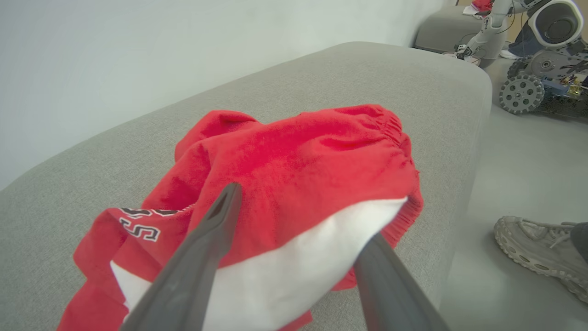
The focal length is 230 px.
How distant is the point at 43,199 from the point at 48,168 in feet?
0.164

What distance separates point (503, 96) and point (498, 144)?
0.324m

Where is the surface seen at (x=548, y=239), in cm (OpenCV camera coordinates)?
(60.6, 13.5, 51.1)

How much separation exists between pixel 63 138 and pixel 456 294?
825mm

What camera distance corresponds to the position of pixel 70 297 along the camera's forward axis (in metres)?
0.147

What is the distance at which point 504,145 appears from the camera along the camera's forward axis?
36.11 inches

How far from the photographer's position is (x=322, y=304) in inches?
6.11

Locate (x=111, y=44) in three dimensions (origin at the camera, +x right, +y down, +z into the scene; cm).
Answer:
(-29.6, -22.3, 34.9)

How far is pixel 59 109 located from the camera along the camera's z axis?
344mm

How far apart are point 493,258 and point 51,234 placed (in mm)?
819

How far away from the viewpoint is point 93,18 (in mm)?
314

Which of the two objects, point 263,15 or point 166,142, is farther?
point 263,15

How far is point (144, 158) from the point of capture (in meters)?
0.235

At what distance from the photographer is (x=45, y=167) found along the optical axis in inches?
9.36

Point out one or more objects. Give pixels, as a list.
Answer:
- clothing [298,151]

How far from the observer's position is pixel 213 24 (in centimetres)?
43.3

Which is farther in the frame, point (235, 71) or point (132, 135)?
point (235, 71)

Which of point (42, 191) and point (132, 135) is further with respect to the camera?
point (132, 135)
